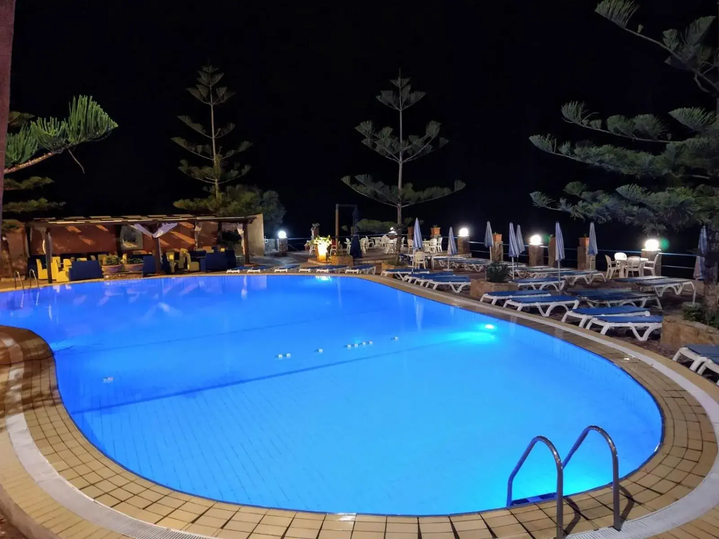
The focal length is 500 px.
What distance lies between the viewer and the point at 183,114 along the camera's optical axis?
914 inches

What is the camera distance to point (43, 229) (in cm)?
1357

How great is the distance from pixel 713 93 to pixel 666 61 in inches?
23.9

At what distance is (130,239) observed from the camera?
63.8ft

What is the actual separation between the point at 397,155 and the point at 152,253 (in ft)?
28.6

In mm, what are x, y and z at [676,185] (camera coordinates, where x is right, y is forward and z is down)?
(3556, 5648, -945)

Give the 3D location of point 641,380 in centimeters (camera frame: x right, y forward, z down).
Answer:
(233, 416, 92)

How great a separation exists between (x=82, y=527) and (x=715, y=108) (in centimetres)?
838

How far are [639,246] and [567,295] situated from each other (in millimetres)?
38567

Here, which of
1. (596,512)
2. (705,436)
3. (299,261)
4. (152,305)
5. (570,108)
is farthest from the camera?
(299,261)

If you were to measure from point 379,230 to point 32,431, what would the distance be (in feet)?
38.8

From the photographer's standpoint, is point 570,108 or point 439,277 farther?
point 439,277

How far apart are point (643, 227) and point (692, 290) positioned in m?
3.33

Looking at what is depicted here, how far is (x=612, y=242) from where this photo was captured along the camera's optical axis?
40562mm

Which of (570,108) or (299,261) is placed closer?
(570,108)

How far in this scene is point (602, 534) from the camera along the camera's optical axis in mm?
2148

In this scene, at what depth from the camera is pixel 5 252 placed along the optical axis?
44.9 ft

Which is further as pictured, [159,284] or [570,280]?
[159,284]

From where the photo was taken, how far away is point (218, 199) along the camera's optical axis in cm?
1945

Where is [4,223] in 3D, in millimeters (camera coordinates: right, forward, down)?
(-9120, 12930, -1171)

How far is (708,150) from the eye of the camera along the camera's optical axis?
4992mm

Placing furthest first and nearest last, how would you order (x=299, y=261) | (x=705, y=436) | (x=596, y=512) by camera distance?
(x=299, y=261)
(x=705, y=436)
(x=596, y=512)

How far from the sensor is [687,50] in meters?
5.24
